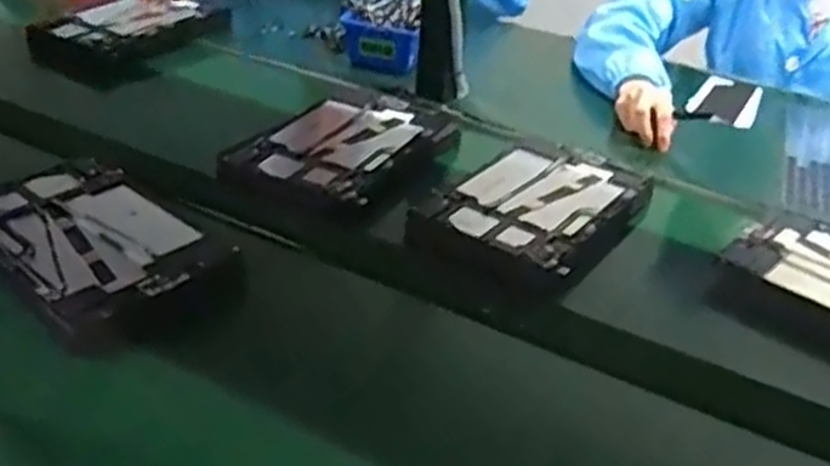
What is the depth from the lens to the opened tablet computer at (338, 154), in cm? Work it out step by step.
Edges: (217, 174), (459, 130)
Physical size across the view ≈ 26.8 cm
Size in pixels = √((459 - 217)² + (174 - 130)²) = 246 px
Focal length ≈ 840 px
Distance = focal length · physical size / size in pixels = 840 · 26.8 / 246 = 91.5 cm
